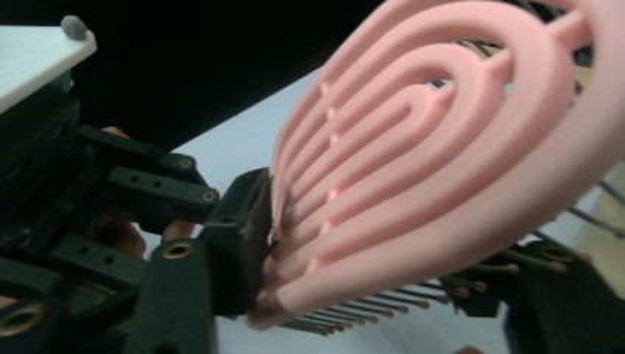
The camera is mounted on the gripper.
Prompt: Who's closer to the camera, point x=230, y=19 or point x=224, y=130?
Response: point x=224, y=130

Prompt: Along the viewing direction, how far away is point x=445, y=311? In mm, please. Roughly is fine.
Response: 211 mm

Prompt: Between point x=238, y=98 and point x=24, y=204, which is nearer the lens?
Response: point x=24, y=204

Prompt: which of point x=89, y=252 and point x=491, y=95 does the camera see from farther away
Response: point x=89, y=252

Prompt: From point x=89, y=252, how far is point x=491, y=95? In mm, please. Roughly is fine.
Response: 136 mm

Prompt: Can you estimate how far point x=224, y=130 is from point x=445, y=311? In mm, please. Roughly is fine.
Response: 346 mm

